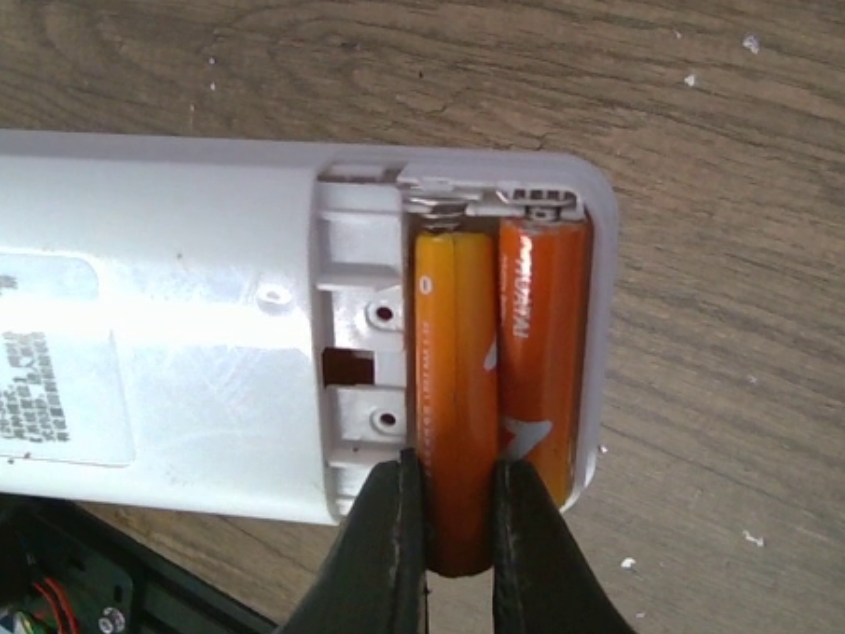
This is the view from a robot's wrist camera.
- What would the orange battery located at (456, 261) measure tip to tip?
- 4.3 cm
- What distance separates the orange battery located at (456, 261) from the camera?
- 8.6 cm
